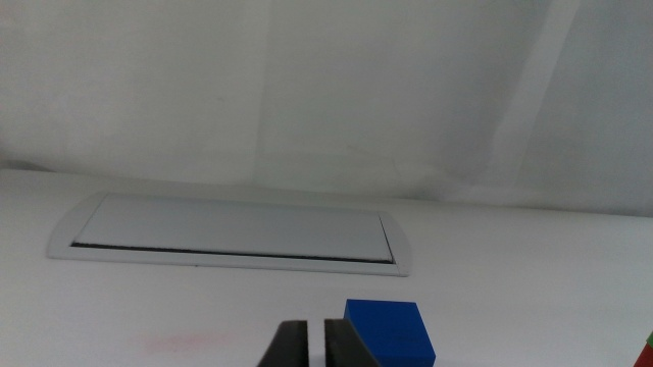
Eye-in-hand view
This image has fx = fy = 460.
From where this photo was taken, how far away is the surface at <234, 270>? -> 39.9cm from the camera.
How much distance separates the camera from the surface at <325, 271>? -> That's 41.4cm.
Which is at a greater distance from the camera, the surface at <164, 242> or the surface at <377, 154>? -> The surface at <377, 154> is further.
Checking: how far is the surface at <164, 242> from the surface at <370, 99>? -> They're about 26.0cm apart.
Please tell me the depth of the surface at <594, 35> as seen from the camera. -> It's about 49.2cm away.
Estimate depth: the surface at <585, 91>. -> Estimated at 52.9cm.
